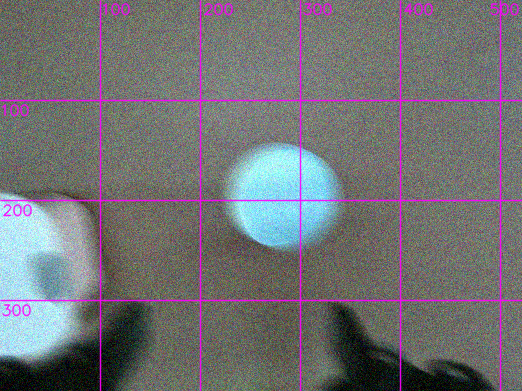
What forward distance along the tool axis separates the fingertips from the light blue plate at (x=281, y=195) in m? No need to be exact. Approx. 0.40 meters.
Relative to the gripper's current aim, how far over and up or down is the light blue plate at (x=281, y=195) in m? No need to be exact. 0.05 meters to the right and 0.02 meters up should do it.
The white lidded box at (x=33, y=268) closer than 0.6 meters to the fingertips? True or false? True
